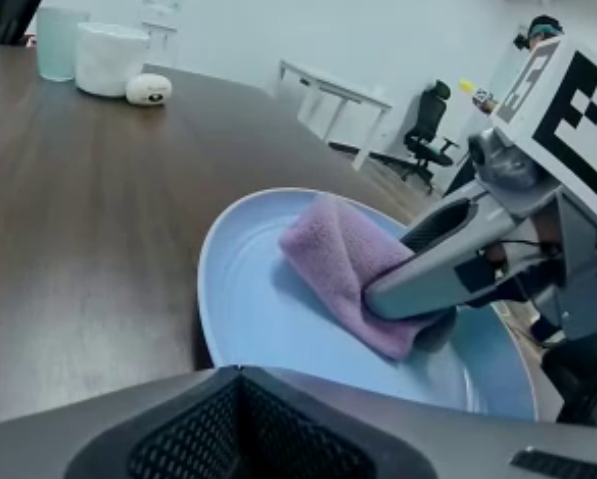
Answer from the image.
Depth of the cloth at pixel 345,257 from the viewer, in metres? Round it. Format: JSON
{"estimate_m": 0.19}
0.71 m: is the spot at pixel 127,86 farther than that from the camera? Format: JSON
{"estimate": false}
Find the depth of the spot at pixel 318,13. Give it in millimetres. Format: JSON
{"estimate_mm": 2468}
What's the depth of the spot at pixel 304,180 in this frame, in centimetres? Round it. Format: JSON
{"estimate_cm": 38}
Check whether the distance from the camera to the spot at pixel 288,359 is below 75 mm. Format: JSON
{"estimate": false}
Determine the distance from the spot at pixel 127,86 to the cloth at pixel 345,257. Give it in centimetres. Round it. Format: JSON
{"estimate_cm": 36}
